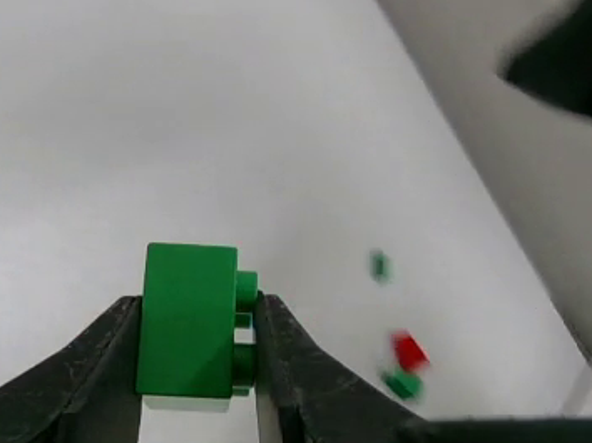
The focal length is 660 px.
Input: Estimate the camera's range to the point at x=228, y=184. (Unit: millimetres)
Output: It's about 515 mm away.
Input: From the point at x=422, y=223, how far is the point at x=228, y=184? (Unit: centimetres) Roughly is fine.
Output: Roughly 24 cm.
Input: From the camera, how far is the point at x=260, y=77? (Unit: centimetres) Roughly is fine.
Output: Around 59 cm.
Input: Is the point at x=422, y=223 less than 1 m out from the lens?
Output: yes
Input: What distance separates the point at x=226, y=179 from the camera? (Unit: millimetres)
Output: I'd say 517 mm.
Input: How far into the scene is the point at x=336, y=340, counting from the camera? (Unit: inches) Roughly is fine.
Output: 21 in or so.
